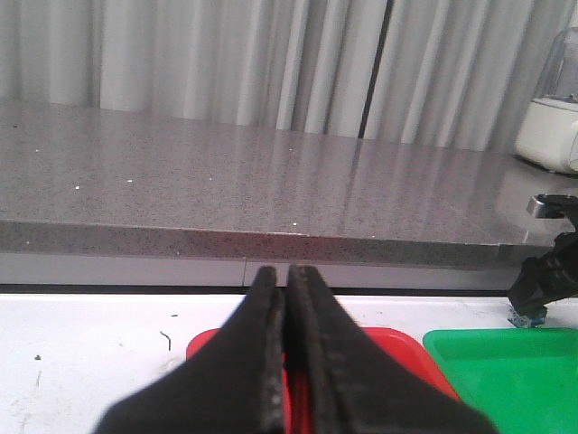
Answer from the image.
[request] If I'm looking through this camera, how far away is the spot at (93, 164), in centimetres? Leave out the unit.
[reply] 73.2
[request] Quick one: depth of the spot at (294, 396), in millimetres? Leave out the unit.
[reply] 94
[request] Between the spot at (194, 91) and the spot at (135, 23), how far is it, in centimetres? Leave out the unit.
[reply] 20.7
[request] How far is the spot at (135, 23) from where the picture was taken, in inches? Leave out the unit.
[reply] 42.7
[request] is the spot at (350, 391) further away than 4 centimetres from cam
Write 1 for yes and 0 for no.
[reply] 1
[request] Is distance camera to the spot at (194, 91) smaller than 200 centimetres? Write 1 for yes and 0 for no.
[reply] 1
